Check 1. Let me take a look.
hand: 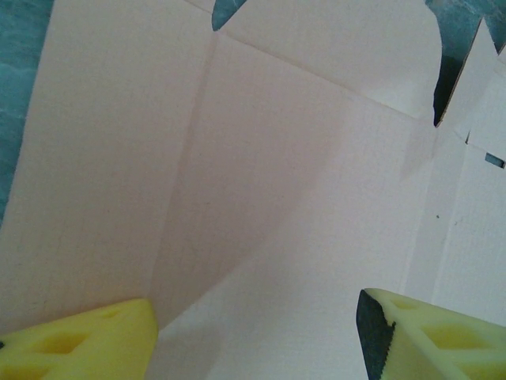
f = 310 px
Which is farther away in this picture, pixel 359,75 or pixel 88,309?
pixel 359,75

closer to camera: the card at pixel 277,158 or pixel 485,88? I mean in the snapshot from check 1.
the card at pixel 277,158

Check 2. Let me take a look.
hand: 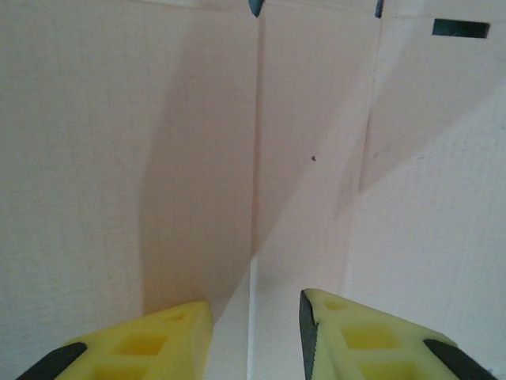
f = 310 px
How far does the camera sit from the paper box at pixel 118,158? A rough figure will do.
3 inches

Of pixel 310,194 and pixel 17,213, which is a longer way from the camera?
pixel 310,194

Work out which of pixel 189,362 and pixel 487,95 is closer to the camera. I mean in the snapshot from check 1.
pixel 189,362

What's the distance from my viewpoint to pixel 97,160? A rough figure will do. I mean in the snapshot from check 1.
3 inches

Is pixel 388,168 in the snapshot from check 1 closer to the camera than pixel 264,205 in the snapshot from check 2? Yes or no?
no

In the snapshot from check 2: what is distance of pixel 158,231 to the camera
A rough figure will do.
3 inches

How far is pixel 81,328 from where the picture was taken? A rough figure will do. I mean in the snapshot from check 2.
3 inches

